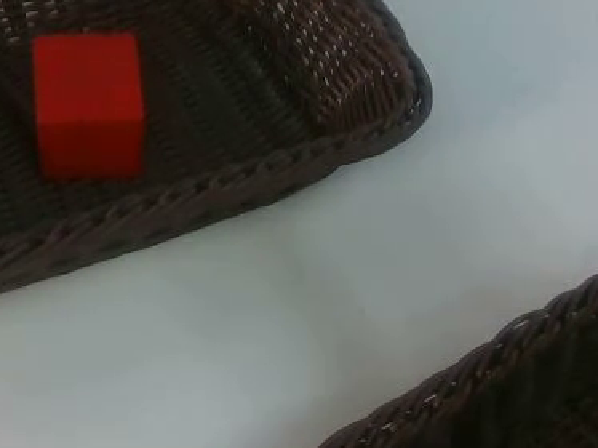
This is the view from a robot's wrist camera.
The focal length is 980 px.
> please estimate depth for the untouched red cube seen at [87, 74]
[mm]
457
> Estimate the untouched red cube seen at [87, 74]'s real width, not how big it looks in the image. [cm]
4.8
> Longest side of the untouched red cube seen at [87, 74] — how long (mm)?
68
